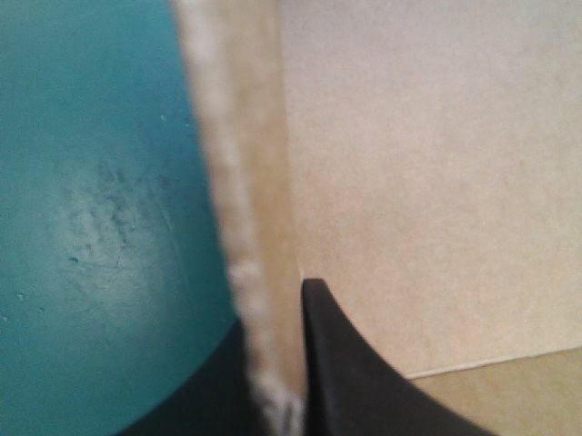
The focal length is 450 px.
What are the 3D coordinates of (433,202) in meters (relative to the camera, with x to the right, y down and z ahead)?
(0.060, 0.003, 0.186)

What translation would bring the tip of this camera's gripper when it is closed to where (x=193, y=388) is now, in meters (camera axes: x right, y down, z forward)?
(-0.016, -0.001, -0.049)

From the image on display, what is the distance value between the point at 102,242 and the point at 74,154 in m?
0.040

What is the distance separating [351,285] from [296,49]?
100 mm

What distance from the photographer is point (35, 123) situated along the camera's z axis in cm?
18.8

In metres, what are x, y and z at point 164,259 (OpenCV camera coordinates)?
(-0.054, 0.028, 0.198)

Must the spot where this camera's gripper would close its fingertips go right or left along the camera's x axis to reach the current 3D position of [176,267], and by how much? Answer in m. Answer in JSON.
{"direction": "left", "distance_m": 0.050}

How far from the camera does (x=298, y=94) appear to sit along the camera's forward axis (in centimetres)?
17.8

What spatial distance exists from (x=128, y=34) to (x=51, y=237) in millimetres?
94

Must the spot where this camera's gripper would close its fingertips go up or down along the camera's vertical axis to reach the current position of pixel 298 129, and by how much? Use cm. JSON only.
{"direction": "up", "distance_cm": 5.8}

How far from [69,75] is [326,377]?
16.4 centimetres

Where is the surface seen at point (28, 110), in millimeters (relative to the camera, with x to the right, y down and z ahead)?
(-106, -35, 187)

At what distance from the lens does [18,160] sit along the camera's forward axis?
0.191 meters

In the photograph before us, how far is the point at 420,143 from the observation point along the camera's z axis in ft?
0.594

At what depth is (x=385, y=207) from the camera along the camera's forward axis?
0.186 m

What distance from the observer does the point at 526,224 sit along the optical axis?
188 mm

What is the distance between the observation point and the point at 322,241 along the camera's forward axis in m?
0.189

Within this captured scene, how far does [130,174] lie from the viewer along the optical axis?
7.51 inches

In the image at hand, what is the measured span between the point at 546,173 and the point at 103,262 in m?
0.190

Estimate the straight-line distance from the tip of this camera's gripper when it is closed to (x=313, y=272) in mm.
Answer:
72

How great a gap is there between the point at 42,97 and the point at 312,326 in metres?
0.156

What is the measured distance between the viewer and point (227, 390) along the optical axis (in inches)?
2.75
